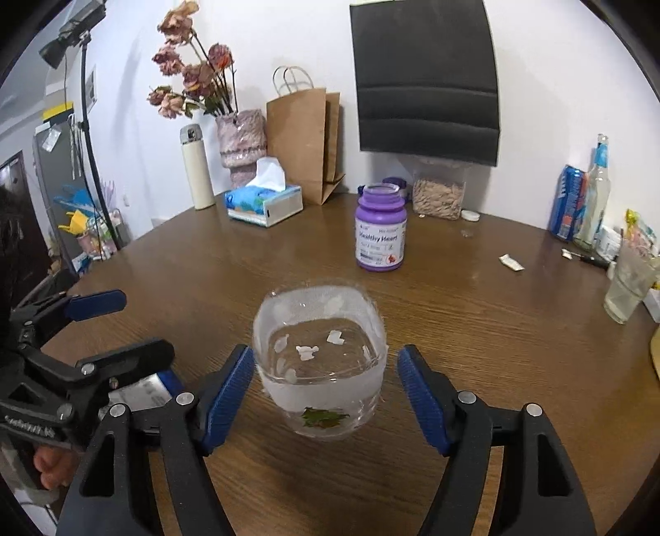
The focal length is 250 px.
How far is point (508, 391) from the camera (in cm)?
15.8
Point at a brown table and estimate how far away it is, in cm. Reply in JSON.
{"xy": [474, 330], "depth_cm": 22.0}
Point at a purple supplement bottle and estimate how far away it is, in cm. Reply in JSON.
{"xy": [380, 229], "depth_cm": 27.8}
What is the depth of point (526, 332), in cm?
20.4
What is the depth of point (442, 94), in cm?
29.1
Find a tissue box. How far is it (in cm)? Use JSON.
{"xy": [268, 203], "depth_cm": 43.1}
